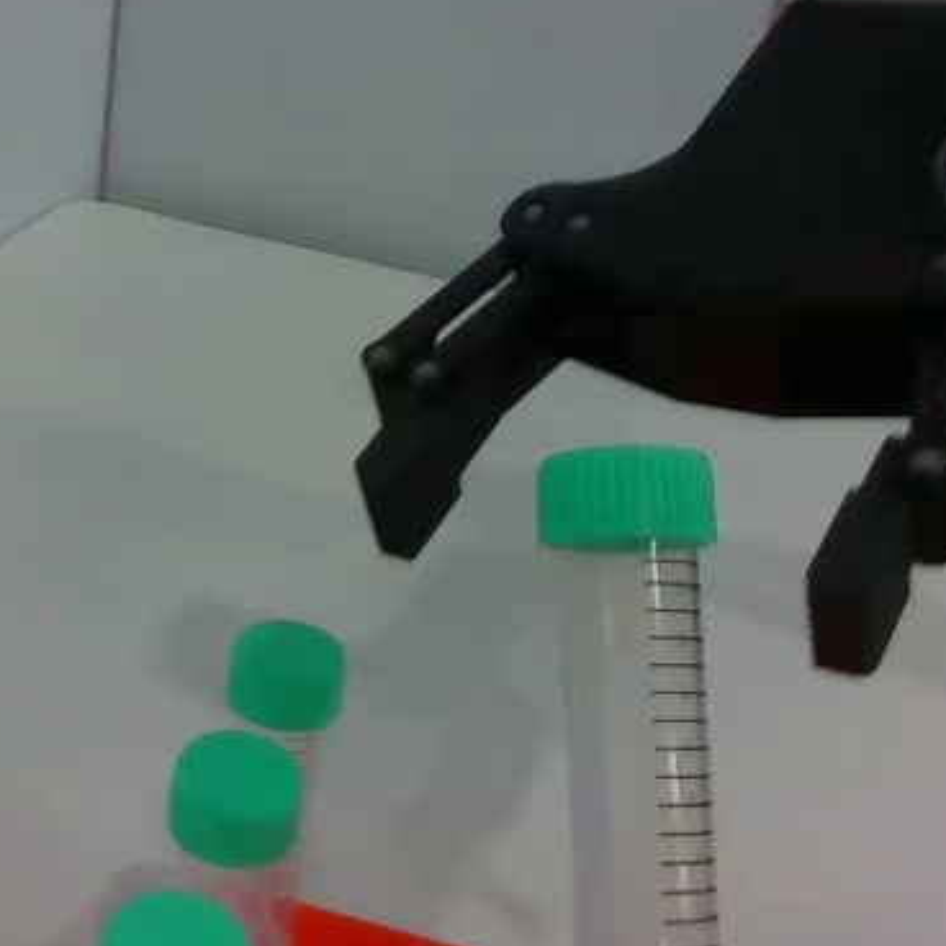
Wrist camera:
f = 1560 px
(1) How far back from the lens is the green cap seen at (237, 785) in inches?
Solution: The green cap seen at (237, 785) sits about 9.5 inches away.
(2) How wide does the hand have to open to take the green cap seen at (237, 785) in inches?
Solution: I'd say 0.8 inches.
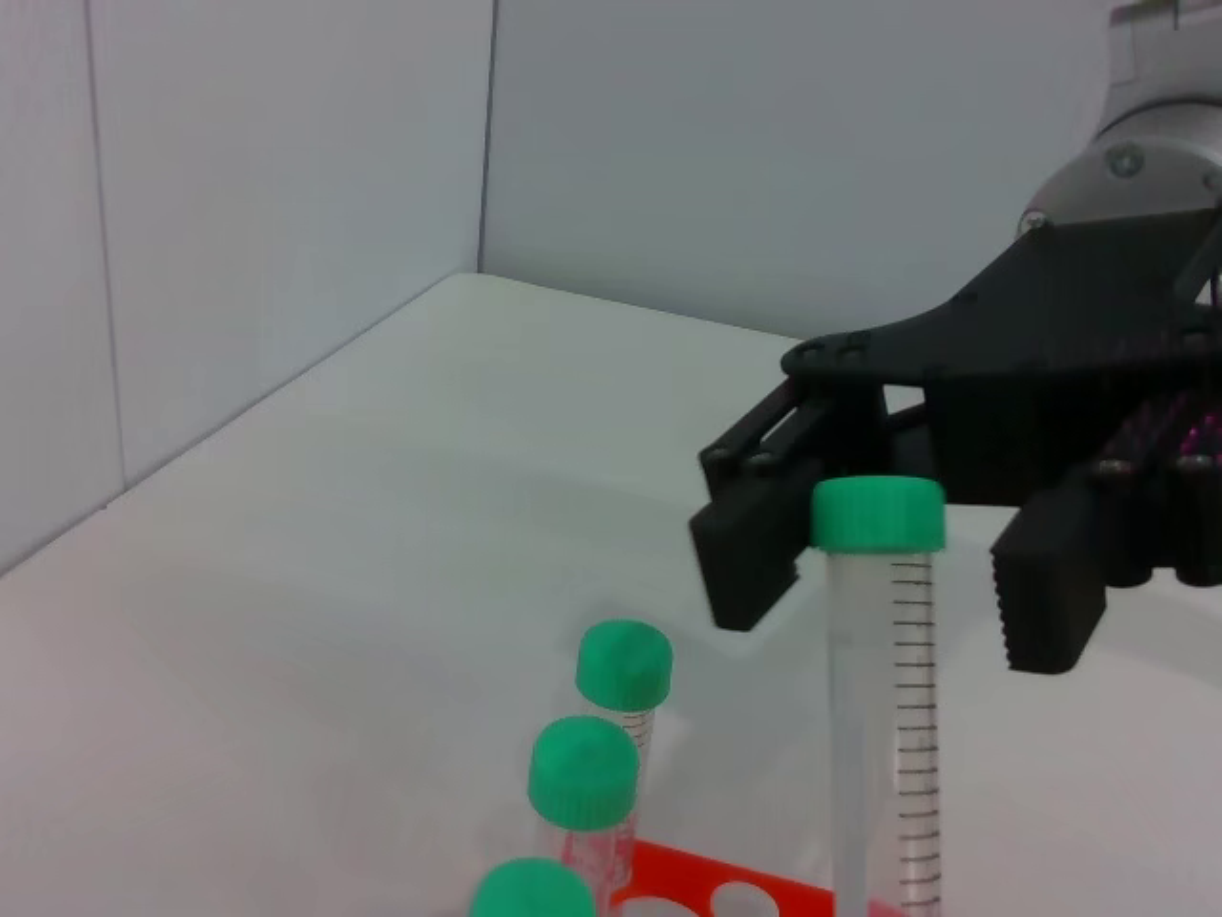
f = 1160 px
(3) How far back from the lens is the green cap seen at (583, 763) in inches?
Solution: The green cap seen at (583, 763) sits about 8.6 inches away.
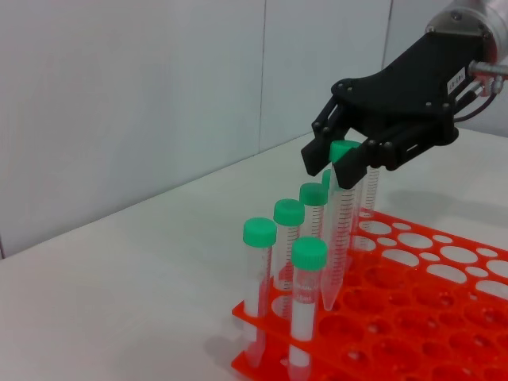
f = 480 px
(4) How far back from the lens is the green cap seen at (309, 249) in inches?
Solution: The green cap seen at (309, 249) sits about 11.0 inches away.
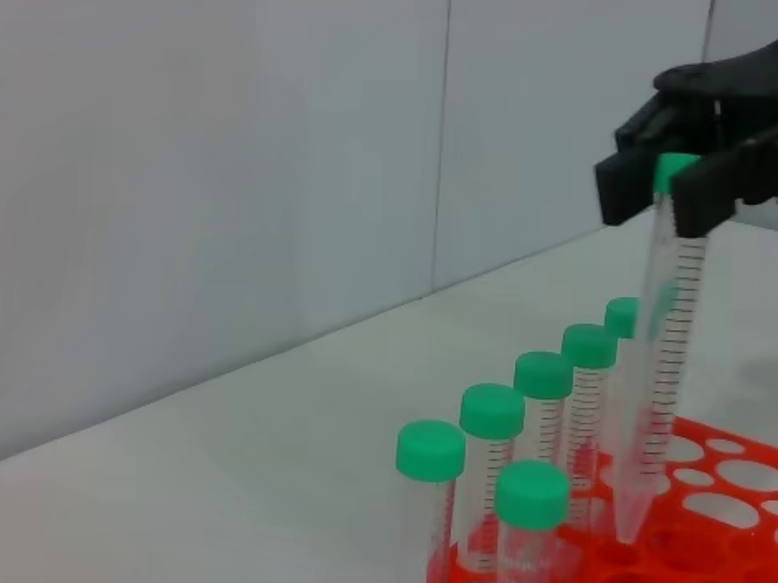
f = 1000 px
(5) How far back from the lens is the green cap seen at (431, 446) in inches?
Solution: The green cap seen at (431, 446) sits about 11.7 inches away.
